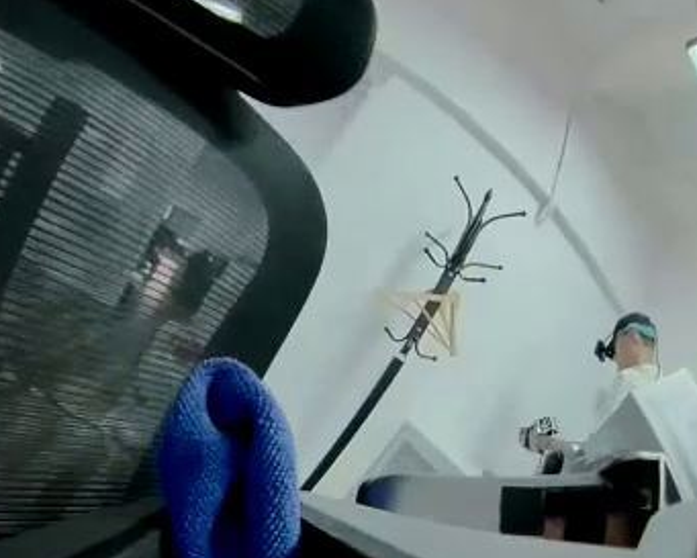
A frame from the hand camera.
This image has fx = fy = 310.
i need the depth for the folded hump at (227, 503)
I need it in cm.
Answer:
5.8 centimeters
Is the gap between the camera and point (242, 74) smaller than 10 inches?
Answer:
yep
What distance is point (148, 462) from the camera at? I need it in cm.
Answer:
15.0 centimeters
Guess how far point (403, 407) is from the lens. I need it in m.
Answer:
1.481 meters
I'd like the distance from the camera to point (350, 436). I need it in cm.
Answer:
115.0 centimeters
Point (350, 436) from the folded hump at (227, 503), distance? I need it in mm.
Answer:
1228 millimeters
